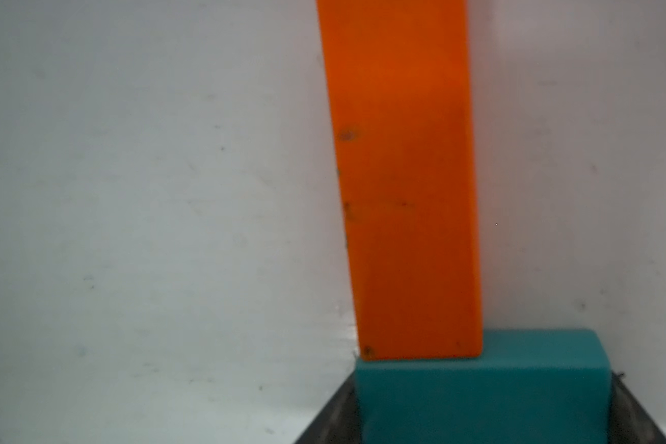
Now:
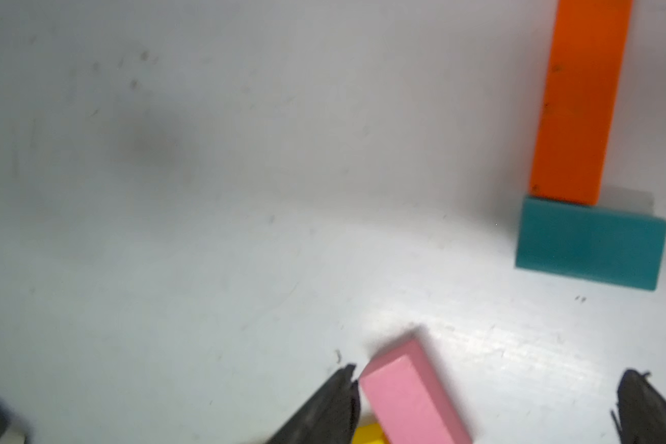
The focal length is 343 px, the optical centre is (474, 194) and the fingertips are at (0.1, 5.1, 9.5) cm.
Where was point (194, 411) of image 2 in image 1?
out of view
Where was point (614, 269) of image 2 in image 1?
out of view
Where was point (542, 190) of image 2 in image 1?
[381, 353]
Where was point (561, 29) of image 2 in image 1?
[335, 58]
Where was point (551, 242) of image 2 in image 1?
[417, 434]
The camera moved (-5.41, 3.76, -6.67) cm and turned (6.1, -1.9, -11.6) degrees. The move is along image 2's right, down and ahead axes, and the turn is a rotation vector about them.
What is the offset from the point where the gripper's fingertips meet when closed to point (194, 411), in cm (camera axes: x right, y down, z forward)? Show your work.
In image 1: out of view, so can't triangulate
Depth ≈ 17.6 cm
Right of the camera ≈ -14.4 cm
Down from the camera ≈ 10.4 cm
From the fingertips = (right, down, depth) - fingertips = (-14.4, 10.4, 17.6) - (0.1, 5.1, 9.5) = (-14.5, 5.3, 8.1) cm
Would the fingertips close on that exact spot? no
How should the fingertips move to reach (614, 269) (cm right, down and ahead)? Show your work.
In image 1: out of view, so can't triangulate
Depth ≈ 14.0 cm
Right of the camera ≈ 5.7 cm
Down from the camera ≈ 2.9 cm
From the fingertips = (right, down, depth) - fingertips = (5.7, 2.9, 14.0) - (0.1, 5.1, 9.5) = (5.6, -2.2, 4.5) cm
Would the fingertips close on that exact spot? no
